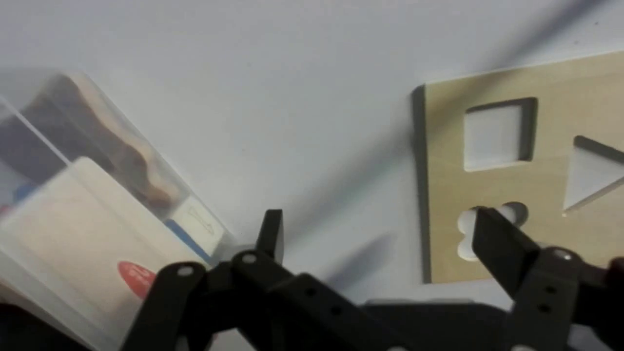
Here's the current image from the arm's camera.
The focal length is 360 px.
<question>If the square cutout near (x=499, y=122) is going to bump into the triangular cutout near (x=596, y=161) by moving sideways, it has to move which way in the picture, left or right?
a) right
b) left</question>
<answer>a)</answer>
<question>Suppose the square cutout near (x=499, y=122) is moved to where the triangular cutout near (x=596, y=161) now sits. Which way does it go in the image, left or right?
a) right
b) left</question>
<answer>a)</answer>
